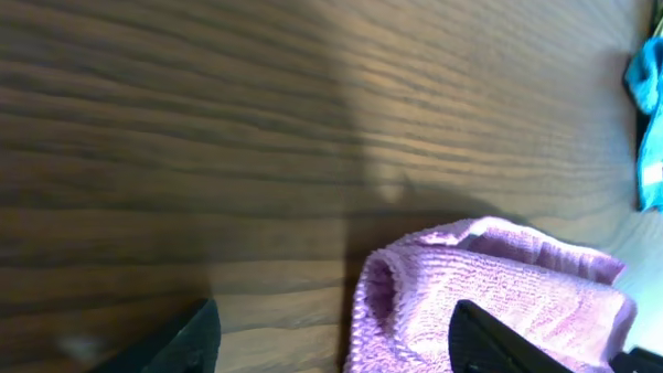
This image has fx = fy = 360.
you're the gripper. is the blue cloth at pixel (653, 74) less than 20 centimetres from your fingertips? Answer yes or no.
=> no
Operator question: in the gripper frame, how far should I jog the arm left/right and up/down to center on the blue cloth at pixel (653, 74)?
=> right 28.1 centimetres, up 2.7 centimetres
